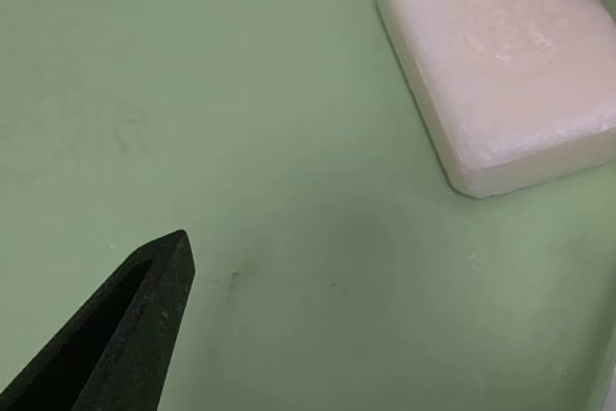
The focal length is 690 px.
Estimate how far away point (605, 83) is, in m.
0.189
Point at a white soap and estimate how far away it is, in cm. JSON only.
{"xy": [533, 96], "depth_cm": 19.0}
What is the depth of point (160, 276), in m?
0.106
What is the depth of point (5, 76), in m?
0.238
